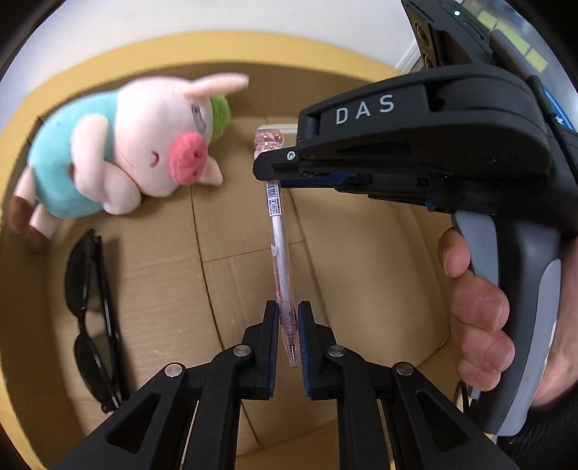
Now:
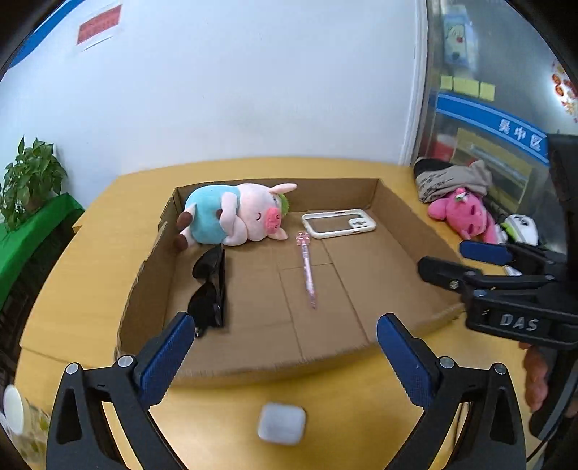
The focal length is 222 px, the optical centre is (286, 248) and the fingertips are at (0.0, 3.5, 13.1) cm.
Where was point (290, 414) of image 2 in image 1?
out of view
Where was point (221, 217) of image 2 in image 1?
[77, 180]
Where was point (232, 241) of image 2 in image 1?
[114, 209]
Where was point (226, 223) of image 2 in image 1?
[88, 189]
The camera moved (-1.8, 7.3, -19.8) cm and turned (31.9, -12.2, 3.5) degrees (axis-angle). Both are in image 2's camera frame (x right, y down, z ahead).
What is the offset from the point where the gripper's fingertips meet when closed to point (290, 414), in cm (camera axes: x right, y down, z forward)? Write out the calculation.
Match in image 1: out of view, so can't triangulate
Depth ~ 17.2 cm
Right of the camera ~ 0.4 cm
Down from the camera ~ 16.0 cm
From the fingertips = (right, down, depth) - fingertips = (0.4, 16.0, 17.2) - (0.0, 3.5, 13.1) = (0.4, 12.5, 4.1) cm
Between the fingers? no
